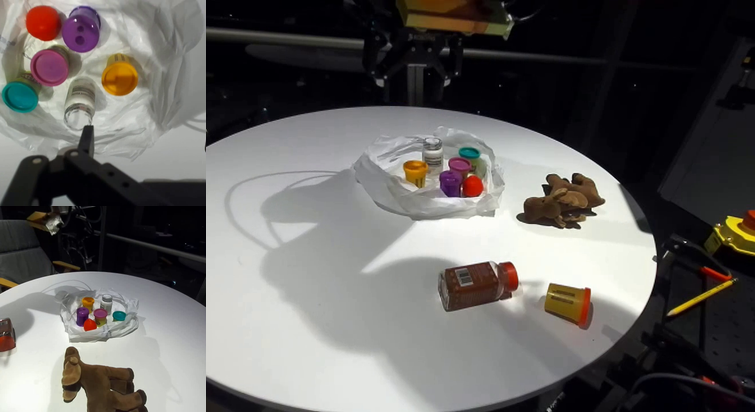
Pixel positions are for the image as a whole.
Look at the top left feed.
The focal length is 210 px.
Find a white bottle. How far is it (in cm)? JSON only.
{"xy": [80, 94], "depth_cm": 30.1}
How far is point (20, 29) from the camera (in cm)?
28.1
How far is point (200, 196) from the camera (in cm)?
8.7
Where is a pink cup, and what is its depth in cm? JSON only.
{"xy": [50, 67], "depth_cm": 28.3}
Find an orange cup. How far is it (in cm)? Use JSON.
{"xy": [120, 78], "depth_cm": 29.6}
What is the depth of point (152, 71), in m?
0.314
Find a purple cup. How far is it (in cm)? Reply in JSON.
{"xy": [81, 33], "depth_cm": 25.1}
